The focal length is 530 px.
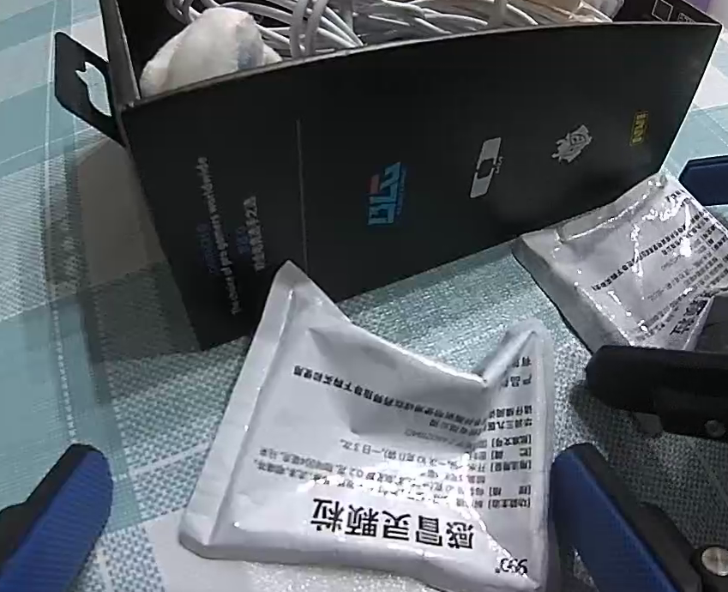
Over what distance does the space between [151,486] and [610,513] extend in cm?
9.8

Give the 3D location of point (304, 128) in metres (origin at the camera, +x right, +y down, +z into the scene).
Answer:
(-0.011, -0.031, 0.094)

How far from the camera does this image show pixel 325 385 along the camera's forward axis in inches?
4.36

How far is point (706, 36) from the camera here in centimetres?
12.6

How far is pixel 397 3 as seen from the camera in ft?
0.43

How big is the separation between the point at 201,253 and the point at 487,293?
0.268 ft

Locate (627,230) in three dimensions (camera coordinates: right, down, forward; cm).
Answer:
(8.7, -2.1, 15.7)

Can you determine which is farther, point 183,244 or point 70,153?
point 70,153

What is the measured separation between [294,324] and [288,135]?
4.1cm

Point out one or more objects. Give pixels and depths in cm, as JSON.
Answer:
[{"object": "black box", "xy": [422, 172], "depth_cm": 11.8}, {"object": "white cloth", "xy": [207, 44], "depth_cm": 9.5}]

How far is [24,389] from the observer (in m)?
0.12

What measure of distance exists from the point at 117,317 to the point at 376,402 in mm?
79

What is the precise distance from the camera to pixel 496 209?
144 millimetres

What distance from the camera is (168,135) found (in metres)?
0.08

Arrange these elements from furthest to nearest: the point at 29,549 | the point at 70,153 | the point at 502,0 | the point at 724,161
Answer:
1. the point at 70,153
2. the point at 724,161
3. the point at 502,0
4. the point at 29,549

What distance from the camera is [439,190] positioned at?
12.6 cm

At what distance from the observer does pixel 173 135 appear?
0.08m
